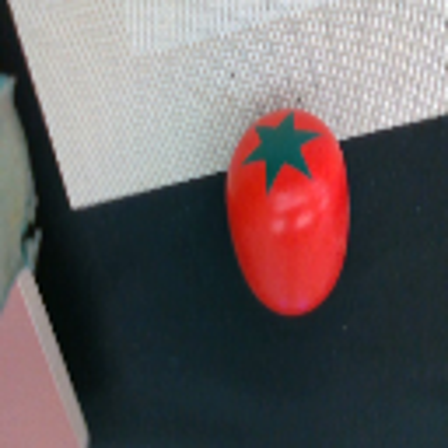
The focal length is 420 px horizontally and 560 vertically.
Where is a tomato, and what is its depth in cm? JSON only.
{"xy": [288, 211], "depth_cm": 16.1}
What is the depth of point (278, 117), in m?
0.174
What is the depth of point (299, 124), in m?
0.170
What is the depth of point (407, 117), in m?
0.183
